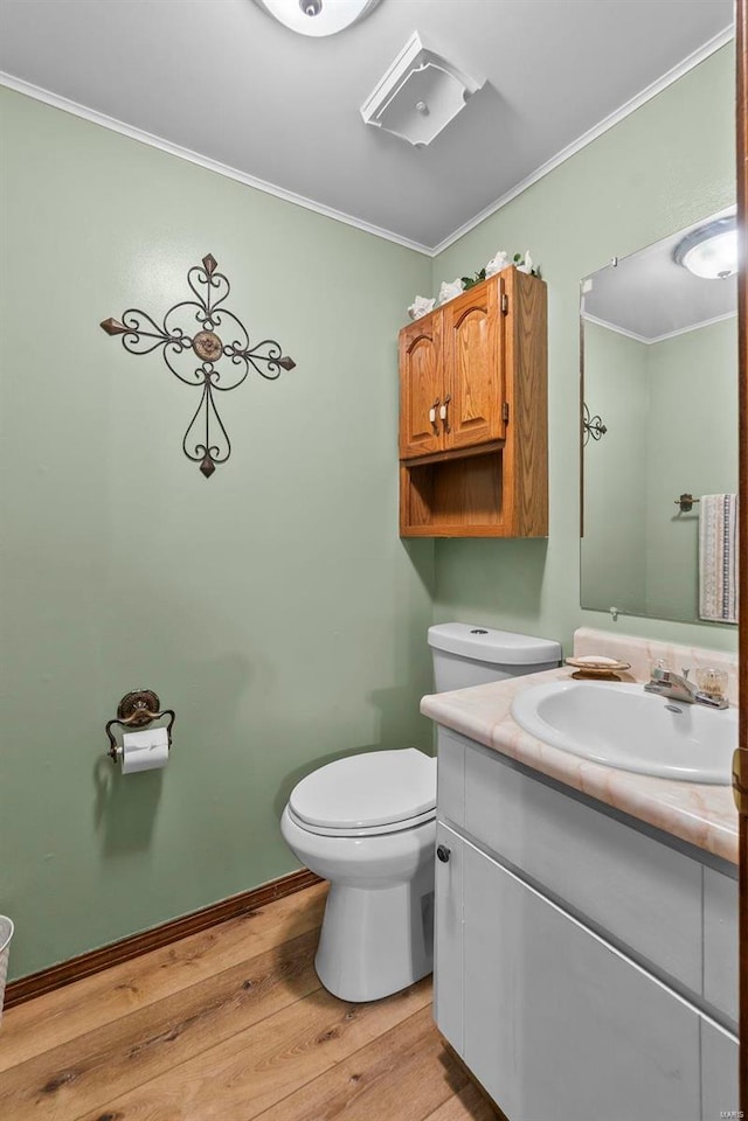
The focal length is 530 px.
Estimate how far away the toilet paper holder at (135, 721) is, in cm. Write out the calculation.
Opposite edges: (124, 695), (123, 760)
Real span ≈ 19.6 cm
Span in the image = √((124 - 123)² + (760 - 695)²) = 65 px
Distance from the camera = focal length · real span / span in the image = 530 · 19.6 / 65 = 159.8 cm
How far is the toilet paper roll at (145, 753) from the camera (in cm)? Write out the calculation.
Opposite edges: (121, 750), (169, 750)
Real span ≈ 13.9 cm
Span in the image = 169 - 121 = 48 px
Distance from the camera = focal length · real span / span in the image = 530 · 13.9 / 48 = 153.5 cm
